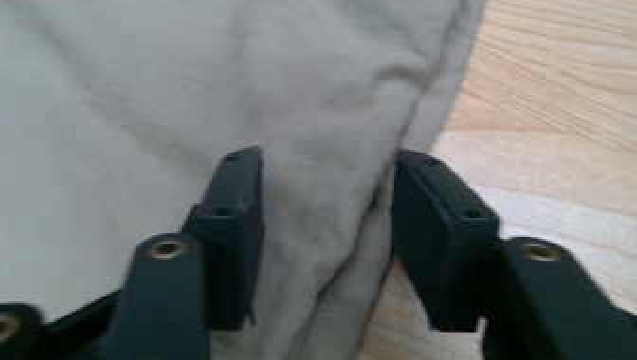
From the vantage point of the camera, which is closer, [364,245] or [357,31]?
[364,245]

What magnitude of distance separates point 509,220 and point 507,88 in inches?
1.77

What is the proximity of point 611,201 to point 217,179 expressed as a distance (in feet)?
0.356

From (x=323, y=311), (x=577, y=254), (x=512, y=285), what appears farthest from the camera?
(x=577, y=254)

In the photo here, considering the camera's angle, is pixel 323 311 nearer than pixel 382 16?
Yes

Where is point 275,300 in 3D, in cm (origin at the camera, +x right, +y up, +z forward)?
(-0.9, -2.5, 8.6)

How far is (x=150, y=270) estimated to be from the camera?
0.062 meters

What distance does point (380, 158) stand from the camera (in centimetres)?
9.9

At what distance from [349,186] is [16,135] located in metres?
0.084

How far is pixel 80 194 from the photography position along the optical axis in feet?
0.307

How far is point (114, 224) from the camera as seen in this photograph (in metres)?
0.092

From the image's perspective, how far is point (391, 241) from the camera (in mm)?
95

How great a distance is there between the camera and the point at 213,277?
0.071 meters

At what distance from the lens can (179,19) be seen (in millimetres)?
122

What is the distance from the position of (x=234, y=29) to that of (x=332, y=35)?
0.029 metres

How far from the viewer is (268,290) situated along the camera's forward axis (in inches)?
3.41

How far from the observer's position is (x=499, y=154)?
0.124m

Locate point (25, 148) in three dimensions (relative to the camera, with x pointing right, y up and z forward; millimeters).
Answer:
(-72, 8, 97)

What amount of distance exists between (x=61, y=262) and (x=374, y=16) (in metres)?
0.108

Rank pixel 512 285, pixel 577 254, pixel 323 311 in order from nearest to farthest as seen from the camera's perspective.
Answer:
1. pixel 512 285
2. pixel 323 311
3. pixel 577 254

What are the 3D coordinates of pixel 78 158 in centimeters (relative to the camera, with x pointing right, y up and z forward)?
(-5.8, 0.5, 9.7)

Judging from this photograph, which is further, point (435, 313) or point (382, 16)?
point (382, 16)

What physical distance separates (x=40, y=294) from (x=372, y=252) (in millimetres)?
72
